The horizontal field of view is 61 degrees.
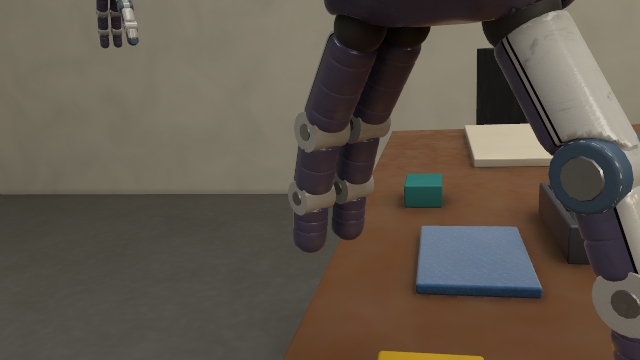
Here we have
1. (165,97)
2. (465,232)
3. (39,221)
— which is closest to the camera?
(465,232)

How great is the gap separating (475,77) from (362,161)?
121.06 inches

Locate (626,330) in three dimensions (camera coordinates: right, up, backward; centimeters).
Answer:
(8.0, -3.9, -14.1)

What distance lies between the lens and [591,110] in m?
0.140

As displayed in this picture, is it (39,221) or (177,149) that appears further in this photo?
(177,149)

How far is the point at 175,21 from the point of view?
3421mm

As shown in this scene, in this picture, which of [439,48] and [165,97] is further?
[165,97]

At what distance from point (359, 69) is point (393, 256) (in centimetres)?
25.5

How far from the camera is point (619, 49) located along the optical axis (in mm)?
2946

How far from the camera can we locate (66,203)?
3661 millimetres

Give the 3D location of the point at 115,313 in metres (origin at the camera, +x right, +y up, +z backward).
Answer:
(-0.771, -0.503, -2.048)

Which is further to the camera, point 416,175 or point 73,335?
point 73,335

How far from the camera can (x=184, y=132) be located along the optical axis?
3.599 m

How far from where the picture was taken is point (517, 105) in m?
1.140

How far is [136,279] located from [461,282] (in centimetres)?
220.5

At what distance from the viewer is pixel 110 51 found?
3.564 meters

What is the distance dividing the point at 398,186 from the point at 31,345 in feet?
5.641

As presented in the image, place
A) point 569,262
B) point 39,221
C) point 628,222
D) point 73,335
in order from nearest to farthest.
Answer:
point 628,222 < point 569,262 < point 73,335 < point 39,221

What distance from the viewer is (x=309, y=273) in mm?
2297

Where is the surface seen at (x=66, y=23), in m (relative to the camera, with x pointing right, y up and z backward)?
(-1.671, 1.031, -3.578)

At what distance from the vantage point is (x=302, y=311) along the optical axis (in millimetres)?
1973

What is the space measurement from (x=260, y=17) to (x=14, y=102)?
1.904 metres

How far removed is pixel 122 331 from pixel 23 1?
2726 millimetres
